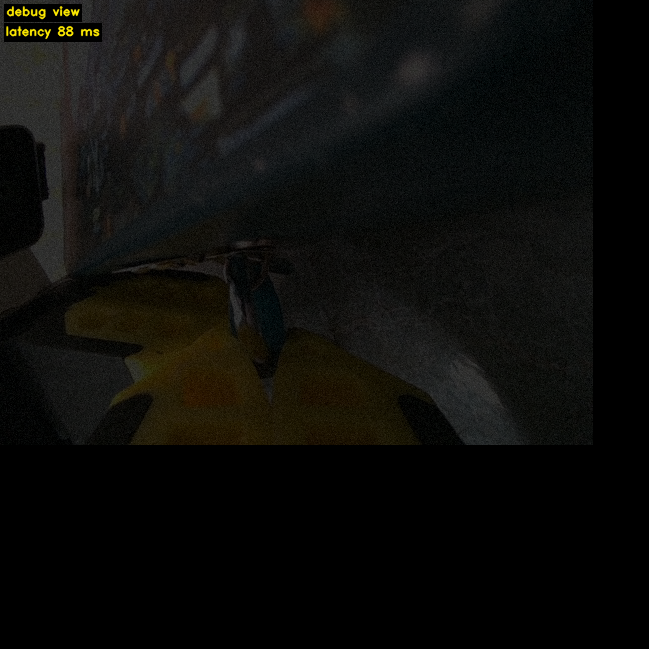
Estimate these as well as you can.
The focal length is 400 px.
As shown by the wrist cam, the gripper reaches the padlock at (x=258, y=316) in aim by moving up.
